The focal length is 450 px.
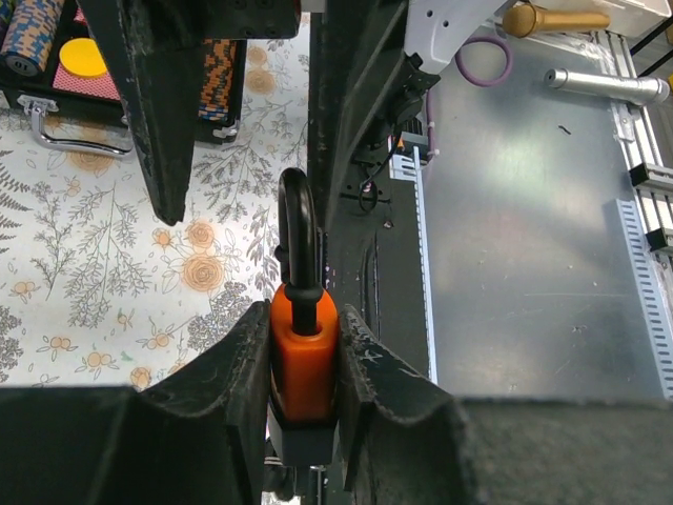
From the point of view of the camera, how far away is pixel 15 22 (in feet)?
1.419

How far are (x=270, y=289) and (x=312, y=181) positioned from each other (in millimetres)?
349

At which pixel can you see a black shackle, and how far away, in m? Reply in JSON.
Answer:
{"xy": [297, 226], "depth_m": 0.116}

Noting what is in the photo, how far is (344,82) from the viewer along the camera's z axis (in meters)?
0.124

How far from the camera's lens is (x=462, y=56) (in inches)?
27.88

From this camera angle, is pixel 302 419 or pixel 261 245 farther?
pixel 261 245

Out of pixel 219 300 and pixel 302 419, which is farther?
pixel 219 300

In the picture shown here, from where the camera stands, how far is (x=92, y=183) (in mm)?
448

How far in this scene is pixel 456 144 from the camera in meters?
0.637

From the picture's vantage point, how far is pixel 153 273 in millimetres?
439

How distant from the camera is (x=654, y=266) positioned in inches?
27.21

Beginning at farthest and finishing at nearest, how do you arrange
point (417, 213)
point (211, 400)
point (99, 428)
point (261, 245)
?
point (417, 213), point (261, 245), point (211, 400), point (99, 428)

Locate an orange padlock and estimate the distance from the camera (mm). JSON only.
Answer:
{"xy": [302, 342], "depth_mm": 121}

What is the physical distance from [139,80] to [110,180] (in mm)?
373

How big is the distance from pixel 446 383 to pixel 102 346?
35.6 cm

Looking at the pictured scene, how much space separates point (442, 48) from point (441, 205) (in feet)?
0.692

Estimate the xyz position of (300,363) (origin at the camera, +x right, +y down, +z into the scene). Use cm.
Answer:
(-1.0, 3.0, 12.2)

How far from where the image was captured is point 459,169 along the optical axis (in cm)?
62.4

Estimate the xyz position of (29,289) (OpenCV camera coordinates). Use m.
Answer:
(-0.281, 0.034, 0.396)
